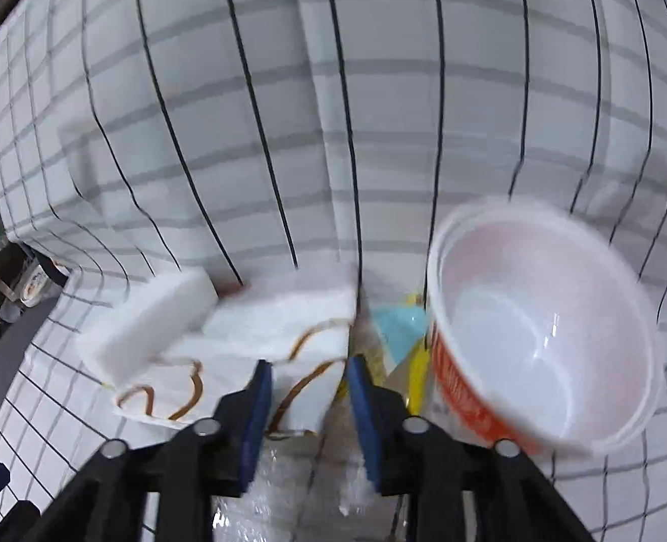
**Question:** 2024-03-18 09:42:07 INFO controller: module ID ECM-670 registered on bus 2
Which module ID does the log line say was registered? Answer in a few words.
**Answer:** ECM-670

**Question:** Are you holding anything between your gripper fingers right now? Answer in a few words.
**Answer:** No, nothing visibly held

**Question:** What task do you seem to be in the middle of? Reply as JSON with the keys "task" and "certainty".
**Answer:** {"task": "reaching toward items in a grid-patterned container, perhaps to pick one up", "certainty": "low"}

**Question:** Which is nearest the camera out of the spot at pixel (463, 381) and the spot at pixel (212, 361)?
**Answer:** spot at pixel (463, 381)

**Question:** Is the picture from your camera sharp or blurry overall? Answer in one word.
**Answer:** Blurry

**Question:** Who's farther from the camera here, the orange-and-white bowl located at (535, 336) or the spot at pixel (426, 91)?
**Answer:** orange-and-white bowl located at (535, 336)

